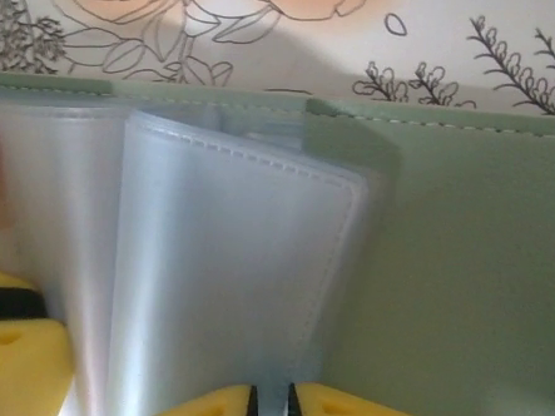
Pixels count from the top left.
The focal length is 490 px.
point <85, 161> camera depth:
9.7 centimetres
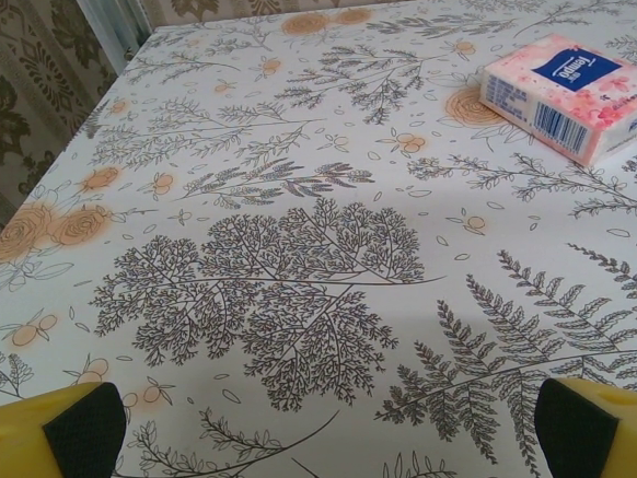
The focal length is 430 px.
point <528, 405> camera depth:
14.5 centimetres
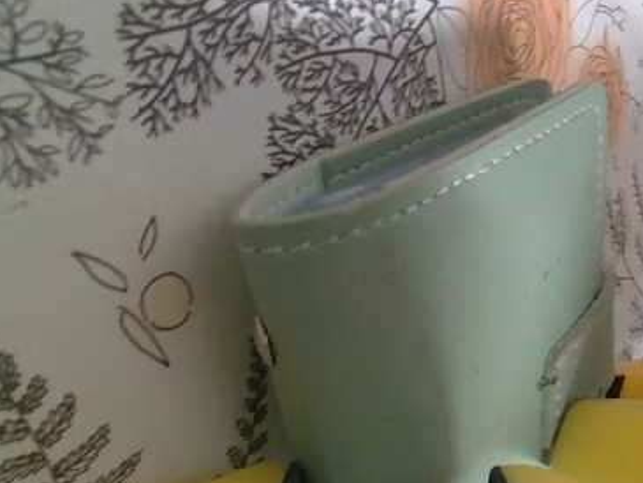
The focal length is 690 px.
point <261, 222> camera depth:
8.0 centimetres
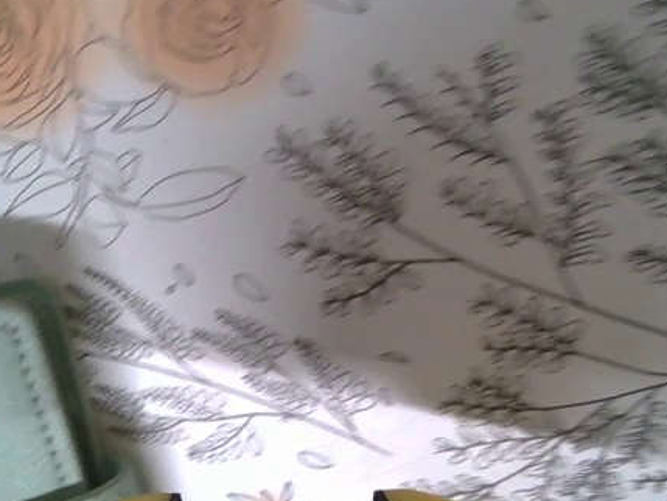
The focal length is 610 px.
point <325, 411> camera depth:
11.6 centimetres
